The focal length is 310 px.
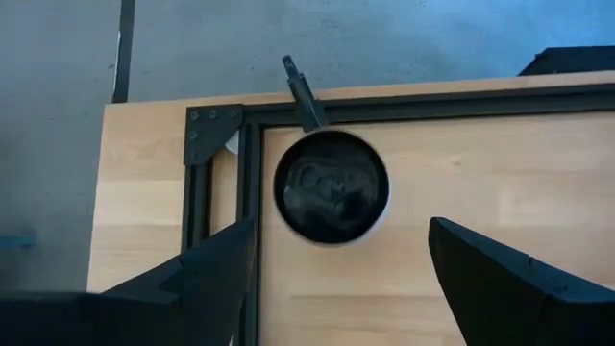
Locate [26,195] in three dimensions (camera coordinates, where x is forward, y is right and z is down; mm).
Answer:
(1264, -1166, 79)

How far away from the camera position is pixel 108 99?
125.9 centimetres

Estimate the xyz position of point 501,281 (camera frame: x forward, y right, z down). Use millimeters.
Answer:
(69, 43, 24)

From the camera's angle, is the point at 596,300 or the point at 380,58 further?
the point at 380,58

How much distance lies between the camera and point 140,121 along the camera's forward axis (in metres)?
0.35

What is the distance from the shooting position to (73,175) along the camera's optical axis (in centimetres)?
124.0

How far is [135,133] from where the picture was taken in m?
0.35

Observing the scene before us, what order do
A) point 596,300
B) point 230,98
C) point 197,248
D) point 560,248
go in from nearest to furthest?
point 596,300 < point 197,248 < point 560,248 < point 230,98

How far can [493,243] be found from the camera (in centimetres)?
8.3

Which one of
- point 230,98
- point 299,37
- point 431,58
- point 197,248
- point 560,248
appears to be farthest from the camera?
point 299,37

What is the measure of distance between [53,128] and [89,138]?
0.19 meters

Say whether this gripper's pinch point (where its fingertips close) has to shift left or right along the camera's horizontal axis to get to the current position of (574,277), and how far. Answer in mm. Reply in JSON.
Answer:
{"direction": "right", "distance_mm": 45}

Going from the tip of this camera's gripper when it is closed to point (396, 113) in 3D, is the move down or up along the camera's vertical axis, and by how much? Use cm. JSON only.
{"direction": "up", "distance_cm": 7.9}

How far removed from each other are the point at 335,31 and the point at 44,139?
1.27 meters

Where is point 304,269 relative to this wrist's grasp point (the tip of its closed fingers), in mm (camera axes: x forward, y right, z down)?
(192, -16, 71)

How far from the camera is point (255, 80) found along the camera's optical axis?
1.17 metres

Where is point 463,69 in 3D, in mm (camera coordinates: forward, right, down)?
(1056, 525, -365)

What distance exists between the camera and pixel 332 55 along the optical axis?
113.8 centimetres

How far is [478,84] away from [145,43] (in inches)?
53.54

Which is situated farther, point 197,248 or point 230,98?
point 230,98

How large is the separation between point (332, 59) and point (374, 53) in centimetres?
15.3

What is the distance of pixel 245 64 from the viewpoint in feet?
3.88

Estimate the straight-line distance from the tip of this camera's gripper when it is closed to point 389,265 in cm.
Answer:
19.9

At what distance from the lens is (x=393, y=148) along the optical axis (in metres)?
0.30

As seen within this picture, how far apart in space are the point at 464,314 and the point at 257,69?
120.0cm

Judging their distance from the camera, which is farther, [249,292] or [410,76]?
[410,76]

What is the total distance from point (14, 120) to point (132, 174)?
147.4 centimetres
